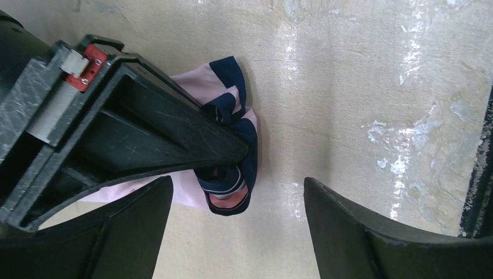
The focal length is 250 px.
Lining my fingers up with the underwear located at <250, 150> takes a sideways move of 0.8 cm to the right.
The forward distance from the fingertips along the approach axis to the underwear located at <250, 150> is 2.0 cm.
